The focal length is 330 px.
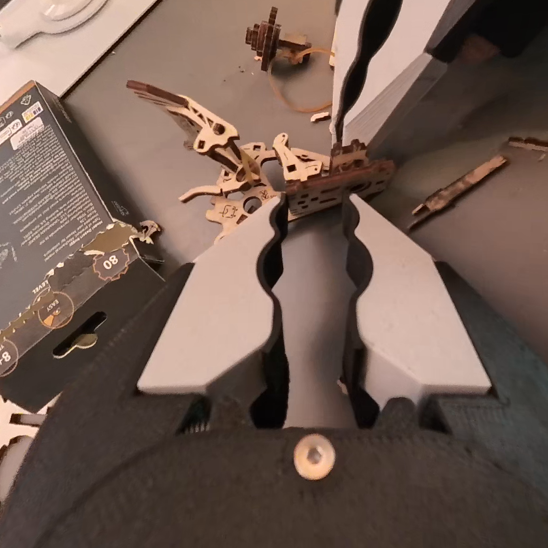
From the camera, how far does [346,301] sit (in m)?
0.153

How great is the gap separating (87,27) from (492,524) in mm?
379

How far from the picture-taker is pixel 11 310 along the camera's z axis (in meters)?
0.186

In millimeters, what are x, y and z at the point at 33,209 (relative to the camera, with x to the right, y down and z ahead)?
(-133, -39, 202)

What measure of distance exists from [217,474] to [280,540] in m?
0.012

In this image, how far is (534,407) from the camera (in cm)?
5.7

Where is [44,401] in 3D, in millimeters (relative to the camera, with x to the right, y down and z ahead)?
(-110, 60, 190)

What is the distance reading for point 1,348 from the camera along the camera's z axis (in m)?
0.182

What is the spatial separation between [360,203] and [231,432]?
87mm

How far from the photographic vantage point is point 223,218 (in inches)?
6.46

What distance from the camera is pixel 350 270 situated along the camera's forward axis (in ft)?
0.355

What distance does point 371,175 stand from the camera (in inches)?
5.31

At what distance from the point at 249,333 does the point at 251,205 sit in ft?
0.372

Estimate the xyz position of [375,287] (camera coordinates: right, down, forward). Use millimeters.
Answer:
(27, 3, 83)

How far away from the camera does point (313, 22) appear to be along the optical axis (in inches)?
7.66

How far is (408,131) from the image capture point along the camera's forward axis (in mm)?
157

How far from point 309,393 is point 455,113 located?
0.513 ft

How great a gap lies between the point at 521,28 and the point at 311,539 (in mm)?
164
